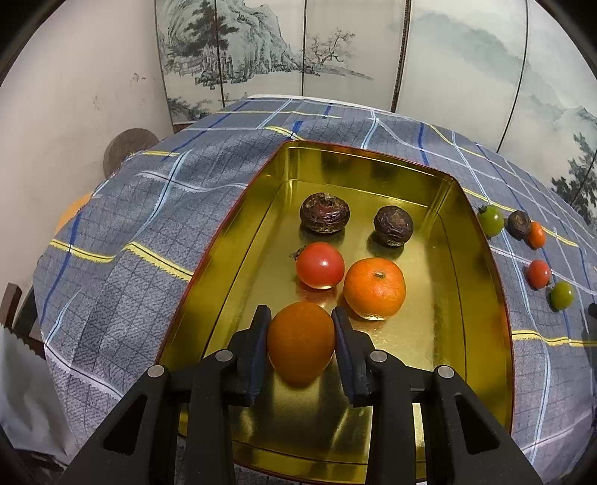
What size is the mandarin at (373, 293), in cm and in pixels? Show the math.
True span ~ 3.8 cm
Edges: (371, 320), (378, 257)
Span in the image = sqrt((378 - 371)**2 + (320 - 257)**2) = 63 px
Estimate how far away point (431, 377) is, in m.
0.063
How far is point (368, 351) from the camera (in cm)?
7.9
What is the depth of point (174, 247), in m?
0.165
